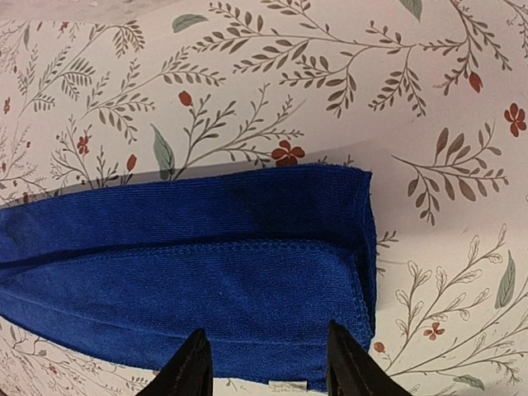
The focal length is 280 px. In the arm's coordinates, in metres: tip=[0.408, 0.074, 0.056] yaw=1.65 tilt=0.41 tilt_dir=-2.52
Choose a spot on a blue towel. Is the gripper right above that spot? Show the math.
Blue towel: at (253, 257)
Where the gripper would land: (286, 293)
Error right in the picture ~ -0.017 m
Error up in the picture ~ 0.018 m
Picture right, in the arm's axes = (cos(yaw), sin(yaw)) = (cos(1.65), sin(1.65)) = (-0.079, 0.997)
Picture up, in the arm's axes = (-sin(yaw), cos(yaw)) = (-0.997, -0.079)
Move = error right * picture right + error up * picture up = -0.017 * (-0.079, 0.997) + 0.018 * (-0.997, -0.079) = (-0.017, -0.018) m
Target = tip + move = (0.408, 0.074) + (-0.017, -0.018) = (0.391, 0.056) m
Distance to move = sqrt((-0.017)**2 + (-0.018)**2) = 0.025 m
Lined up (within 0.02 m)? 0.025 >= 0.02, so no
